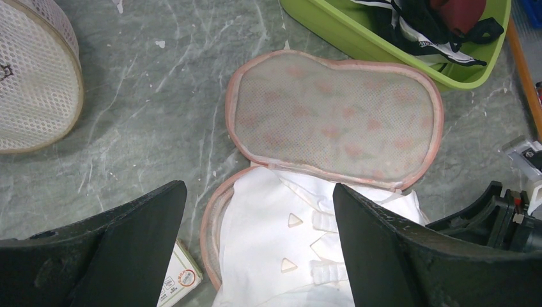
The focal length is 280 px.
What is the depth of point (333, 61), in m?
0.415
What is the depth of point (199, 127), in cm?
35.8
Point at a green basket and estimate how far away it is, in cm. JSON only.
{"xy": [335, 18], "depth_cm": 35.7}
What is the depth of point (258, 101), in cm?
38.3
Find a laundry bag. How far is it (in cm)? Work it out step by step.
Location: (335, 121)
Edge pixels: (225, 101), (441, 134)
Apparent size = √((441 − 225)² + (134 − 101)²) = 219 px
Real size ≈ 31.4 cm
Distance from the camera = focal length × real size ÷ apparent size = 280 × 31.4 ÷ 219 = 40.1 cm
